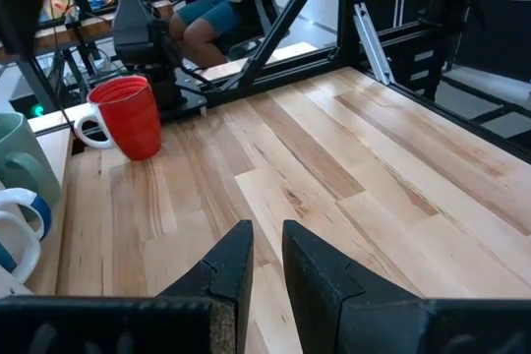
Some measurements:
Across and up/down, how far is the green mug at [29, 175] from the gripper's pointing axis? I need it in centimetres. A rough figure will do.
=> The gripper should go 22 centimetres to the left and 4 centimetres down.
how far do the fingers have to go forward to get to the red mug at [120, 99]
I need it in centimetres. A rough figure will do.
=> Looks like 38 centimetres.
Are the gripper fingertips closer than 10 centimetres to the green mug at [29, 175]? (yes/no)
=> no
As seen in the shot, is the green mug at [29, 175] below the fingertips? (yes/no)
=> No.
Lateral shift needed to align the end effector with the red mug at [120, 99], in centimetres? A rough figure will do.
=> Best guess: 19 centimetres to the left.
